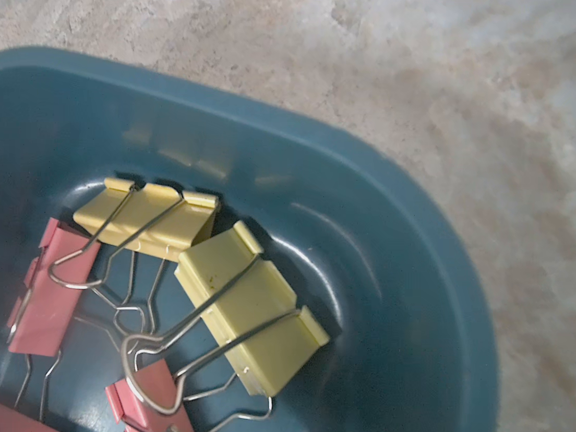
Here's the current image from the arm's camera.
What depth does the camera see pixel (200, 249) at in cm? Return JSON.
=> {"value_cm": 11}
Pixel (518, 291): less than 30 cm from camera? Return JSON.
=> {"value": true}
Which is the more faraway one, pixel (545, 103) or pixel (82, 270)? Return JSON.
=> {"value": "pixel (545, 103)"}
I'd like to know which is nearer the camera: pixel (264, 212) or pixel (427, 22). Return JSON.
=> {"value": "pixel (264, 212)"}
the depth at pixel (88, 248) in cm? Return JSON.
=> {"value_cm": 13}
